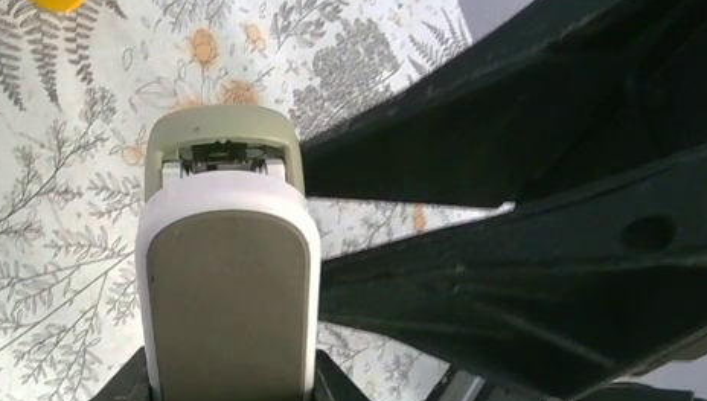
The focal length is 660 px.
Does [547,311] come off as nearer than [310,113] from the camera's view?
Yes

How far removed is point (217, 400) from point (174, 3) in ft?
0.961

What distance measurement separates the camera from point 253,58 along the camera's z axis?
0.399 metres

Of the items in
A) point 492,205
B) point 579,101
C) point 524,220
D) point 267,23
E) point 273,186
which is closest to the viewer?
point 273,186

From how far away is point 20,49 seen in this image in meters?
0.275

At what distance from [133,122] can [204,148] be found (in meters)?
0.221

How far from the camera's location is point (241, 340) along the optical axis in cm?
10.5

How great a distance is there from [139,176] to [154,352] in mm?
224

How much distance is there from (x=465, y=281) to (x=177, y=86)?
9.61 inches

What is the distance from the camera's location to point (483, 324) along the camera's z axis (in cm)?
16.2

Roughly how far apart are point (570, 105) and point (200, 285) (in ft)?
0.361

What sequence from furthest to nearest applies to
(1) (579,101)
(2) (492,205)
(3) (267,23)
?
(3) (267,23), (2) (492,205), (1) (579,101)

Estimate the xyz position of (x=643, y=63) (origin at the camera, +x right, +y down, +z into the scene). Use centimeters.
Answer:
(6.5, -3.0, 16.4)

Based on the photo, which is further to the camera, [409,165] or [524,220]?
[409,165]

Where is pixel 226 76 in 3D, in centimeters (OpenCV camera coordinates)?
(-7.3, -7.0, 37.6)

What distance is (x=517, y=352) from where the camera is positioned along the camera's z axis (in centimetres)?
16.8

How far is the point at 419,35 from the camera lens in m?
0.570

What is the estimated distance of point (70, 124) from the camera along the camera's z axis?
0.942 ft

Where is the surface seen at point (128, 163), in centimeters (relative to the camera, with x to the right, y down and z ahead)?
(-10.9, -1.8, 30.9)

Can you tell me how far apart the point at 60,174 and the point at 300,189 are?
201mm

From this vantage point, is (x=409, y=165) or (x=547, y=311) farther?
(x=409, y=165)

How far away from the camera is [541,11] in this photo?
0.163 metres

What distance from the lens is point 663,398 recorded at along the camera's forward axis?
0.430m
